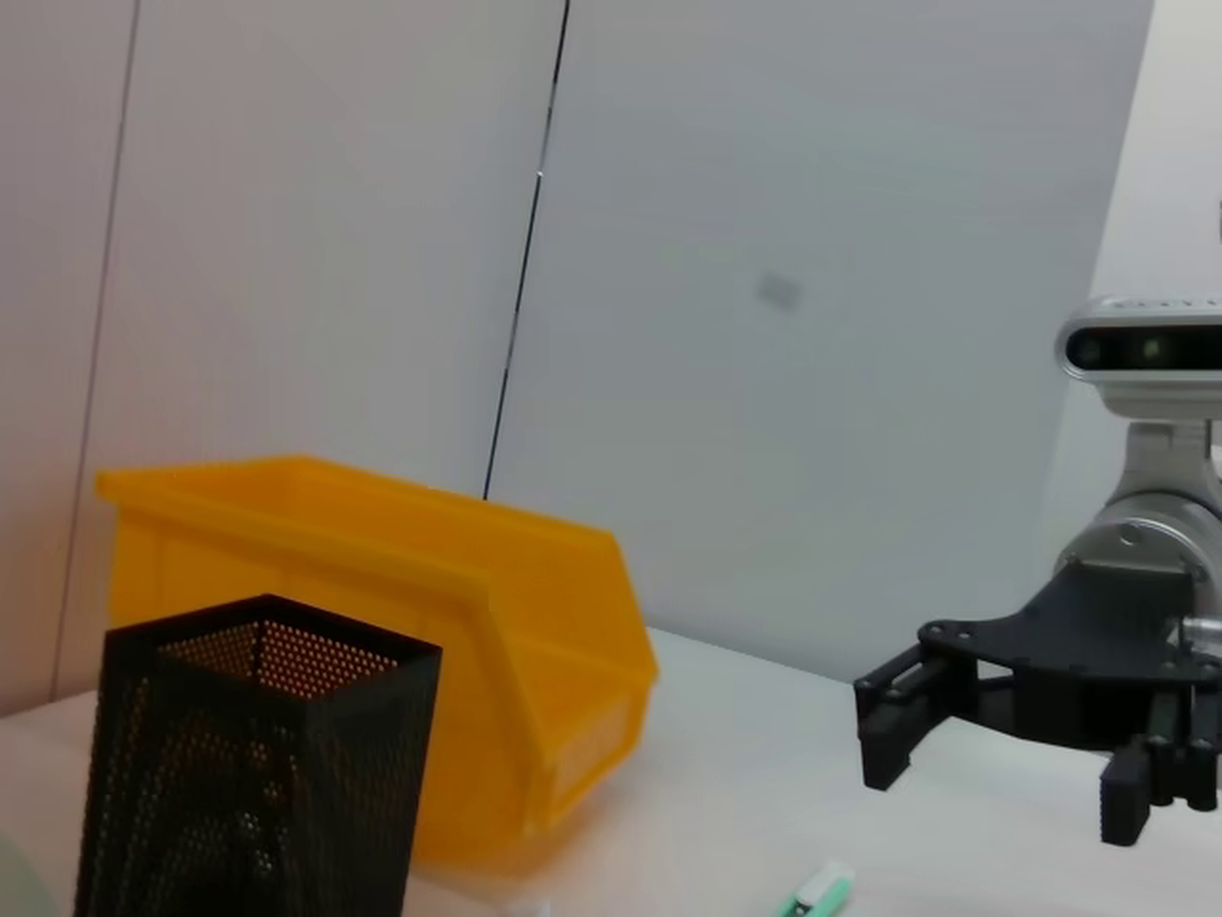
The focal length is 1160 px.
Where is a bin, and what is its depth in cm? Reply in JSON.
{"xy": [524, 593], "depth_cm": 55.7}
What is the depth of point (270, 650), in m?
0.392
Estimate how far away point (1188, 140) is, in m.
1.928
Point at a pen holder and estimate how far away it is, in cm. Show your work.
Pixel: (260, 734)
Edge pixels: (95, 747), (419, 783)
Span in pixels = √((419 - 95)² + (783 - 747)²) = 326 px
Actual span ≈ 9.4 cm
Distance from the camera = focal length × actual span / span in pixels = 1160 × 9.4 / 326 = 33.4 cm
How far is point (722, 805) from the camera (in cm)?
56.8
